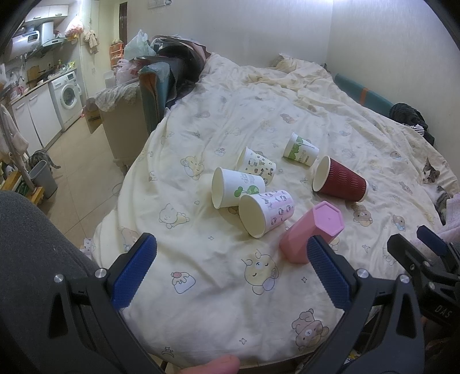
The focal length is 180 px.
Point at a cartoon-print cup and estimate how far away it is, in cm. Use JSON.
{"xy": [230, 185], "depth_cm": 27.6}
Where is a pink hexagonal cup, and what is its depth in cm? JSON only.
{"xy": [323, 220], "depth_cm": 19.7}
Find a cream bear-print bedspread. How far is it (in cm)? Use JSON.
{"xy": [218, 291], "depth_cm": 19.3}
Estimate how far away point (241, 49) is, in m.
1.299
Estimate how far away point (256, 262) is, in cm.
22.8
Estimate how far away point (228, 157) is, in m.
0.437
